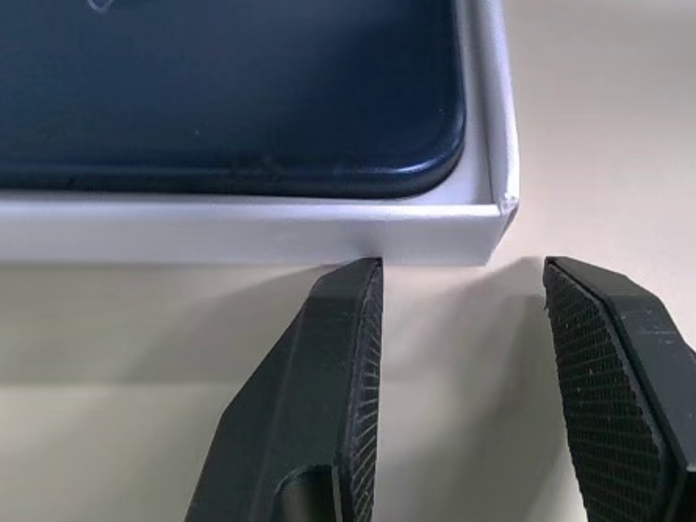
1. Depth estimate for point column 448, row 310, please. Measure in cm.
10.0 centimeters.
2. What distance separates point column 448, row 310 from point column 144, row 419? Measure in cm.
4.9 centimeters.
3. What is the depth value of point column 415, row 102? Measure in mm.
93 millimeters.
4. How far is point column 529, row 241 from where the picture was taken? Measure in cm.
10.4 centimeters.
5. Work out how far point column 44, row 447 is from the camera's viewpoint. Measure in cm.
9.2 centimeters.
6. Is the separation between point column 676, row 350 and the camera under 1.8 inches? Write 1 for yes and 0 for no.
0
